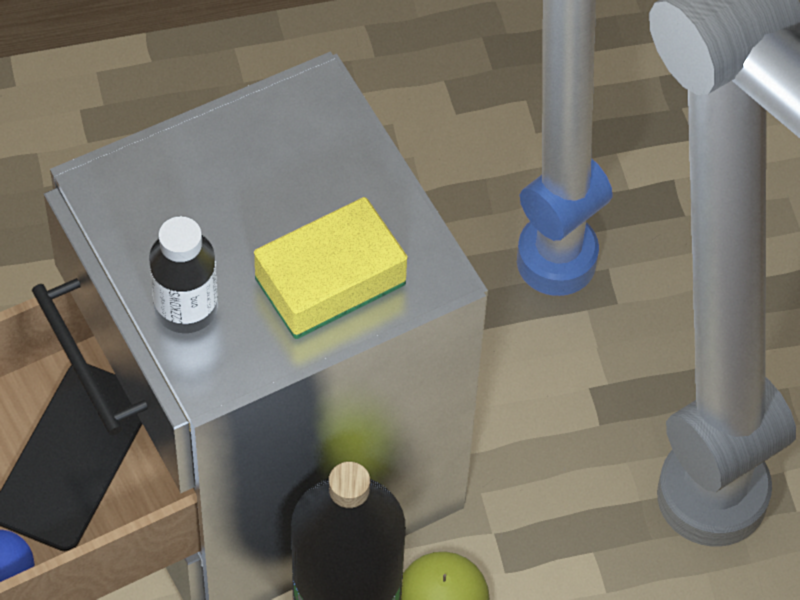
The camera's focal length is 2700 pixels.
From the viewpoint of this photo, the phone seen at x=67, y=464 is 7.2 feet away.
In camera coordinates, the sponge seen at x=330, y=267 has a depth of 6.5 feet.
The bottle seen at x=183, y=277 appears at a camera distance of 6.4 feet.
